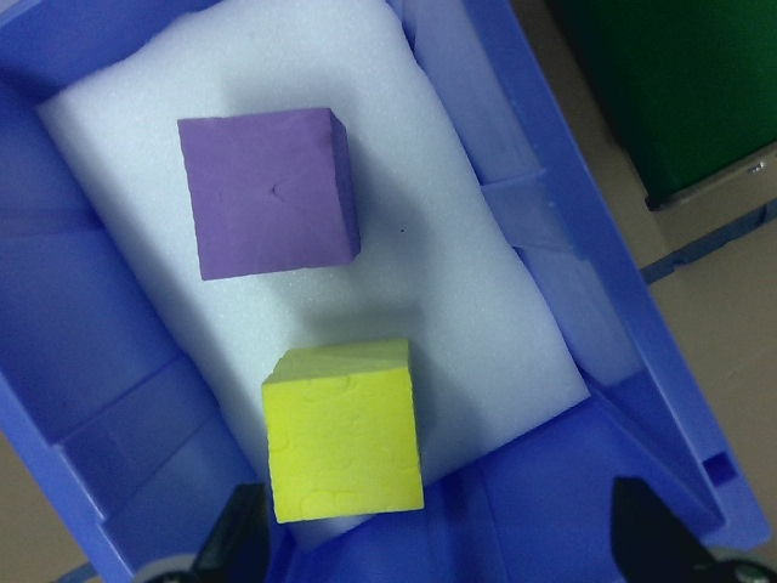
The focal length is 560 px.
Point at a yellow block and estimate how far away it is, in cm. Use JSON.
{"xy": [342, 430], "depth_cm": 22.3}
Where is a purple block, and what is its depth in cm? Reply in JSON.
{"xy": [268, 193], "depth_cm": 20.9}
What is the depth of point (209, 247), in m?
0.21
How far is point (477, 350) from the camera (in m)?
0.28
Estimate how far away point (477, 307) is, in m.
0.28
